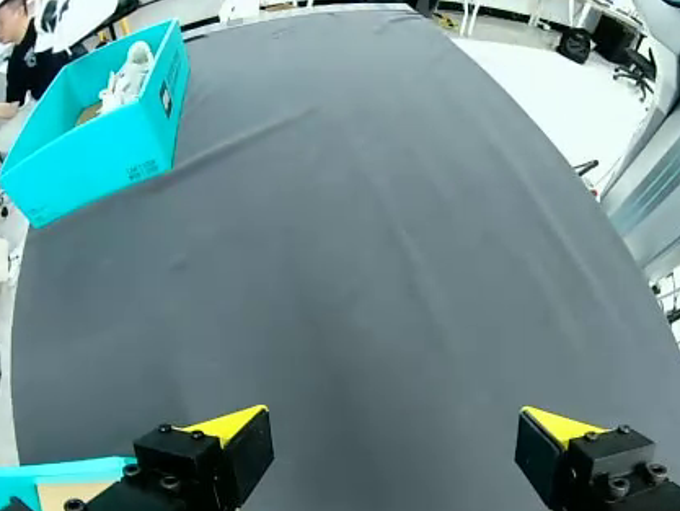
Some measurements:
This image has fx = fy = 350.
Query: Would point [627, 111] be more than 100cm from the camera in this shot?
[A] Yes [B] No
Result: A
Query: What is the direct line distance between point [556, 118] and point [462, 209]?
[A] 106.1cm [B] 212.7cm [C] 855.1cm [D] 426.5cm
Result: B
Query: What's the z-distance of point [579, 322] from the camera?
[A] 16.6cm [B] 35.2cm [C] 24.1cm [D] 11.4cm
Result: B
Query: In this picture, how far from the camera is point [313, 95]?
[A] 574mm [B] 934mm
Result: A
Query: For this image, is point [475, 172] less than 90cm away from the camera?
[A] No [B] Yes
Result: B
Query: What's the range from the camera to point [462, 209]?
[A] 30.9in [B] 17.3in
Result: B
